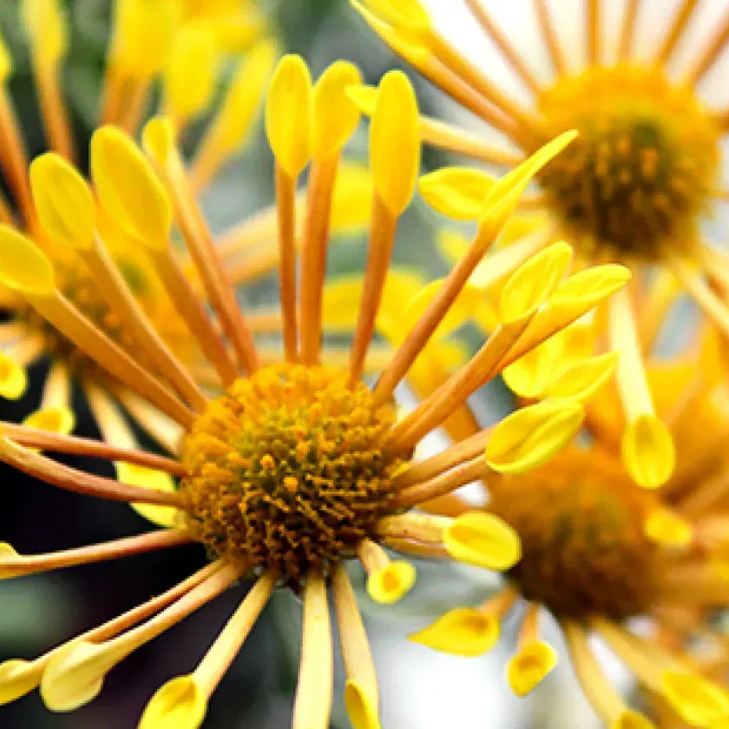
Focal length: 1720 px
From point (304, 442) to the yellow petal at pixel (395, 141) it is 2.6 cm.
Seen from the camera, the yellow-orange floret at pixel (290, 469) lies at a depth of 14.0 cm.
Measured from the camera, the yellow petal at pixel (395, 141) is 13.6 cm away.
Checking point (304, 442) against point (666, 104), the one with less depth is point (304, 442).
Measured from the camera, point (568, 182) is 17.0 cm away.
